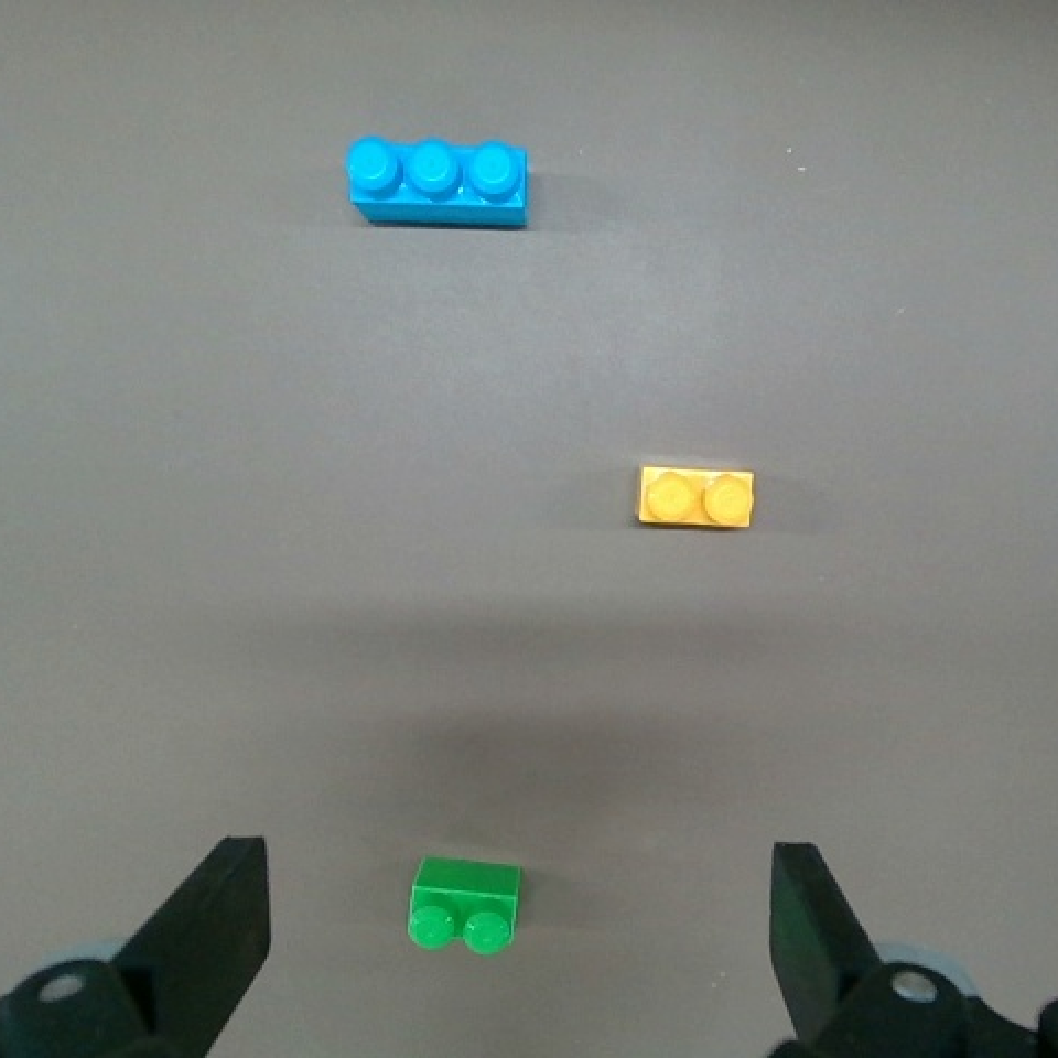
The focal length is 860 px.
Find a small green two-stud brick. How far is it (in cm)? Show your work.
Position in the image: (461, 898)
Edge pixels: (410, 901), (516, 911)
Apparent size = √((516 − 410)² + (911 − 901)²) = 106 px
Actual size ≈ 6.2 cm
Depth = focal length × actual size ÷ apparent size = 860 × 6.2 ÷ 106 = 50.3 cm
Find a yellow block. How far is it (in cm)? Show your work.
Position in the image: (675, 494)
Edge pixels: (641, 493), (753, 501)
Apparent size = √((753 − 641)² + (501 − 493)²) = 112 px
Actual size ≈ 6.2 cm
Depth = focal length × actual size ÷ apparent size = 860 × 6.2 ÷ 112 = 47.6 cm
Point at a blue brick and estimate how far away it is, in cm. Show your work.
Position in the image: (430, 181)
Edge pixels: (348, 179), (526, 185)
Apparent size = √((526 − 348)² + (185 − 179)²) = 178 px
Actual size ≈ 9.4 cm
Depth = focal length × actual size ÷ apparent size = 860 × 9.4 ÷ 178 = 45.4 cm
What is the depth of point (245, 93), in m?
0.482
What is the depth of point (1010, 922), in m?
0.553
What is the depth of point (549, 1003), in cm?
55.2
